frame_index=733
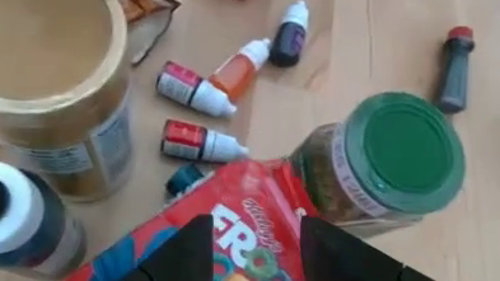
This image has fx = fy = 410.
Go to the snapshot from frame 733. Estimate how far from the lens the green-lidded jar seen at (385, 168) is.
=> 0.138 metres
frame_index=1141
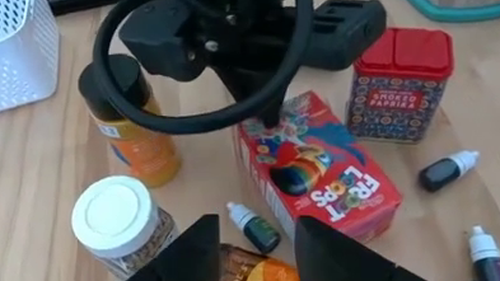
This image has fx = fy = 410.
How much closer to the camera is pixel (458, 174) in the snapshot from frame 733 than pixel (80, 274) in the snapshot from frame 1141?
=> 0.162 metres
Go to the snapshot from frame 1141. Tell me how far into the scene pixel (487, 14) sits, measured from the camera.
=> 0.429 metres
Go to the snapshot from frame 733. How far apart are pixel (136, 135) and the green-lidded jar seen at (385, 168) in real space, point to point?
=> 0.146 metres
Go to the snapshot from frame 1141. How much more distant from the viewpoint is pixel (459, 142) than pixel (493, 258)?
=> 0.077 metres
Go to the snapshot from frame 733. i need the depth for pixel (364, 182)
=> 0.136 metres
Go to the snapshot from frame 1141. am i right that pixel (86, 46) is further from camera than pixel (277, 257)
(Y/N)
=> Y
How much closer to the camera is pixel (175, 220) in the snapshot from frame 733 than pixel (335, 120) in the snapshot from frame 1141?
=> 0.158 metres
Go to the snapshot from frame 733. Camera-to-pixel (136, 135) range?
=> 0.234 metres
